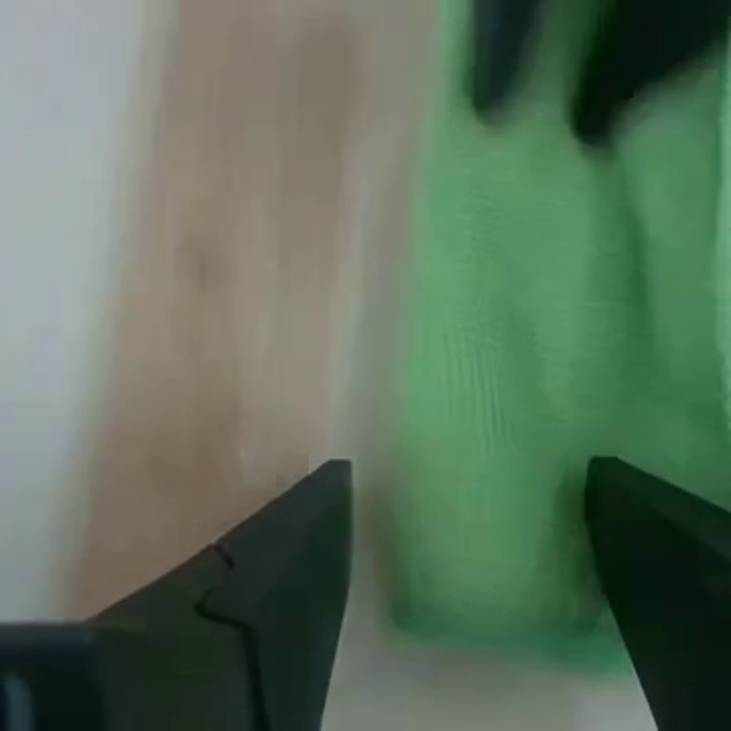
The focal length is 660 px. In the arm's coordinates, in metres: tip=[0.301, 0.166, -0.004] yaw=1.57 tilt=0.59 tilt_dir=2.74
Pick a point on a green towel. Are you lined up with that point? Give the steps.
Green towel: pixel (701, 305)
Where the gripper would land: (452, 481)
Error right in the picture ≈ 0.046 m
Error up in the picture ≈ 0.033 m
Picture right, in the arm's axes = (cos(yaw), sin(yaw)) = (cos(1.57), sin(1.57)) = (0.001, 1.000)
Picture up, in the arm's axes = (-sin(yaw), cos(yaw)) = (-1.000, 0.001)
Move = error right × picture right + error up × picture up = 0.046 × (0.001, 1.000) + 0.033 × (-1.000, 0.001) = (-0.033, 0.046) m
New position = tip + move = (0.301, 0.166) + (-0.033, 0.046) = (0.268, 0.212) m
Length of the move = √((-0.033)² + 0.046²) = 0.057 m
Lined up (within 0.02 m)? 0.057 ≥ 0.02, so no
